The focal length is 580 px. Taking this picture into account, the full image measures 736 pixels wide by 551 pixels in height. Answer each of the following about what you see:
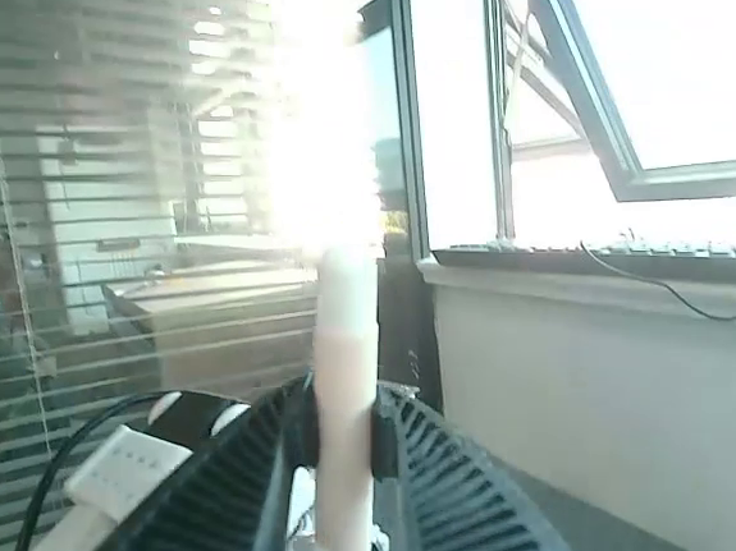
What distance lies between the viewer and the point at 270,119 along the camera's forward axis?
0.729 m

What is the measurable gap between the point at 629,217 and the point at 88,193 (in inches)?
33.26

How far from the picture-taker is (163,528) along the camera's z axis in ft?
0.271

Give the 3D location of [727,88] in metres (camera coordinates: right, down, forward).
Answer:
(0.490, -0.254, 0.783)

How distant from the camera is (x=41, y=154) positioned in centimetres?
60.2

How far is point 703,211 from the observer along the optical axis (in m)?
0.886

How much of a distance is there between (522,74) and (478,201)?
38.1 cm

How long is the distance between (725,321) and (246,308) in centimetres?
50.7

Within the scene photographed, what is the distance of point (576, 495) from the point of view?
65.4 centimetres

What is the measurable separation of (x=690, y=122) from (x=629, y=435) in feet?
1.713

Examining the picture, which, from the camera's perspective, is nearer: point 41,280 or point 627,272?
point 627,272

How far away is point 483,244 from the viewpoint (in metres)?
0.677

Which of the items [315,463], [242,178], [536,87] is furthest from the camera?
[536,87]

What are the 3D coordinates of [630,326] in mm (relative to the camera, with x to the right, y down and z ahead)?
(251, 49, 550)

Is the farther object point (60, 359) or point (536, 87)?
point (536, 87)

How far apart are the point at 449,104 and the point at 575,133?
45.7cm

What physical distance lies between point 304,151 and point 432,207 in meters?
0.206

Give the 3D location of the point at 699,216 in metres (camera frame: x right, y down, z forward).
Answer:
(0.515, -0.091, 0.894)

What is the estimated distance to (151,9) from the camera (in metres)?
0.654

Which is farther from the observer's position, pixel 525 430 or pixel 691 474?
pixel 525 430

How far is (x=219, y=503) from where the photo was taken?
0.089 meters

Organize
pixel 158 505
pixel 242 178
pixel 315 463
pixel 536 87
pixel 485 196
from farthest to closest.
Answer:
pixel 536 87
pixel 485 196
pixel 242 178
pixel 315 463
pixel 158 505

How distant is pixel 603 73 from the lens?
923 mm
